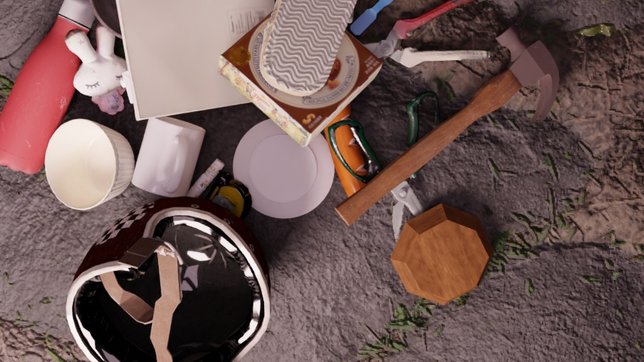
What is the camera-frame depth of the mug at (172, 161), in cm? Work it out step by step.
Opposite edges: (178, 119), (156, 195)
True span parallel to the image plane ≈ 9.9 cm
Apparent span = √((178 − 156)² + (195 − 119)²) = 79 px
Focal length ≈ 690 px
Depth = focal length × true span / apparent span = 690 × 9.9 / 79 = 86.5 cm
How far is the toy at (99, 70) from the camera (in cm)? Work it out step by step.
Opposite edges: (97, 26), (114, 114)
True span parallel to the image plane ≈ 11.6 cm
Apparent span = √((114 − 97)² + (114 − 26)²) = 90 px
Depth = focal length × true span / apparent span = 690 × 11.6 / 90 = 88.9 cm
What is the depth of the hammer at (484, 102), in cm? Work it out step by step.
Opposite edges: (521, 42), (348, 225)
True span parallel to the image plane ≈ 30.8 cm
Apparent span = √((521 − 348)² + (225 − 42)²) = 252 px
Depth = focal length × true span / apparent span = 690 × 30.8 / 252 = 84.3 cm
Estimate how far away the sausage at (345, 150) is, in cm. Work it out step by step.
Opposite edges: (335, 116), (356, 192)
True span parallel to the image plane ≈ 10.1 cm
Apparent span = √((356 − 335)² + (192 − 116)²) = 79 px
Depth = focal length × true span / apparent span = 690 × 10.1 / 79 = 88.2 cm
